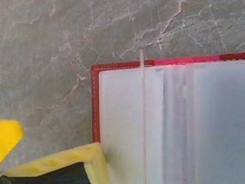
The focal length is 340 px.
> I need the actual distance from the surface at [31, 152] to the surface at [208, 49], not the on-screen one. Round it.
0.22 m.
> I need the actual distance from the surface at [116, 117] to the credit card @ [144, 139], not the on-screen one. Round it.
0.03 m.
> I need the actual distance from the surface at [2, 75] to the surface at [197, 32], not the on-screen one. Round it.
0.28 m.
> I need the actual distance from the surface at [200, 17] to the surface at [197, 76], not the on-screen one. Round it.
0.03 m.
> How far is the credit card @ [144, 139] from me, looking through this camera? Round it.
0.18 m.
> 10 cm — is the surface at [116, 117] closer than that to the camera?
No.
